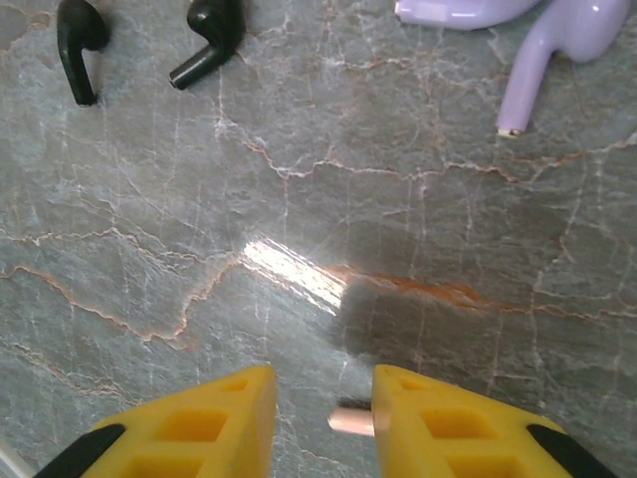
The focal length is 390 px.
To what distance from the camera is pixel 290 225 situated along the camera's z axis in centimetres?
11.4

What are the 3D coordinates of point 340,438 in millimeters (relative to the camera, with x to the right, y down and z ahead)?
(6, 63, 120)

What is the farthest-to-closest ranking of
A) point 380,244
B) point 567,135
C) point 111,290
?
1. point 111,290
2. point 380,244
3. point 567,135

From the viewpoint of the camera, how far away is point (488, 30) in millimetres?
85

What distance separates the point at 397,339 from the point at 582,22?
8.1 cm

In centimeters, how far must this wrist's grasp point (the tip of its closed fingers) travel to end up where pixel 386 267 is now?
3.3

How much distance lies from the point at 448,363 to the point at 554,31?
79 mm

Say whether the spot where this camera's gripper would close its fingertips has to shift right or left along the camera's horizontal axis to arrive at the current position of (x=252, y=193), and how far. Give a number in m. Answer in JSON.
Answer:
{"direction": "left", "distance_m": 0.022}

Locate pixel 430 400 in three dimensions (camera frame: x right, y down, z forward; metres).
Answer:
(0.020, 0.030, 0.071)

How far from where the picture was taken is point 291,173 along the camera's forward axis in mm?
111

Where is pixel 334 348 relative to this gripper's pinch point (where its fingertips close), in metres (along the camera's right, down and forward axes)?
(0.003, -0.002, 0.022)

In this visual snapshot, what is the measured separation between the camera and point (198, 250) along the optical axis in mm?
129

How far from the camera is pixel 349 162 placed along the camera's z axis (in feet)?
0.340

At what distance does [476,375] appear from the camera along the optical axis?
10.0 cm

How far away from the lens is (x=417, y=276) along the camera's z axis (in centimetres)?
10.1

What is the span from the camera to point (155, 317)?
143 mm

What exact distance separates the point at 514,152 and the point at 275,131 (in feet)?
0.204

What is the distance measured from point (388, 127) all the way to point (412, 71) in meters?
0.014

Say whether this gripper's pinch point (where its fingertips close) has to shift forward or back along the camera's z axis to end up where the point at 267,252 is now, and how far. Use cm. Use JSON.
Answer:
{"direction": "forward", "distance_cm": 2.5}

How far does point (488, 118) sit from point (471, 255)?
1.28 inches

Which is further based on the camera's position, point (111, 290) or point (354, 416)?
point (111, 290)

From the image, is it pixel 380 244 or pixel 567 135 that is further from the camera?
pixel 380 244

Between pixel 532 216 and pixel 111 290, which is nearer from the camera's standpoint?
pixel 532 216

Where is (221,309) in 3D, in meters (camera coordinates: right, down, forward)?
(-0.034, 0.025, 0.130)

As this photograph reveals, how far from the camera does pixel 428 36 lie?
0.091m

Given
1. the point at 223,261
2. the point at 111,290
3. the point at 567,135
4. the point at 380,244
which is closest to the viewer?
the point at 567,135
